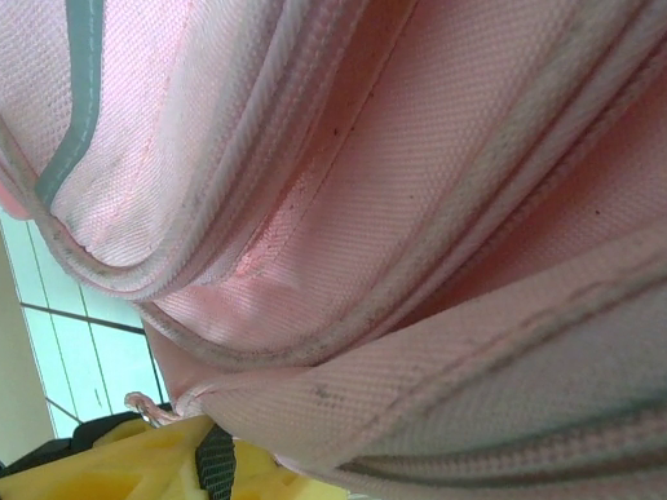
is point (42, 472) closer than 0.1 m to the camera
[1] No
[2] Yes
2
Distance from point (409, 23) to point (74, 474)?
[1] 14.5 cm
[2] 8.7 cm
2
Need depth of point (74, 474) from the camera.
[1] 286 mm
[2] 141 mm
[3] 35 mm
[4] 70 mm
4
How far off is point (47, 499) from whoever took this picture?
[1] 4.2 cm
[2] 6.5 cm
2
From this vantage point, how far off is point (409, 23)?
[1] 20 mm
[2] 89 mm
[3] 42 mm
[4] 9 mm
2
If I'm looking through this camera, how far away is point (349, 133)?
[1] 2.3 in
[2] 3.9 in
2
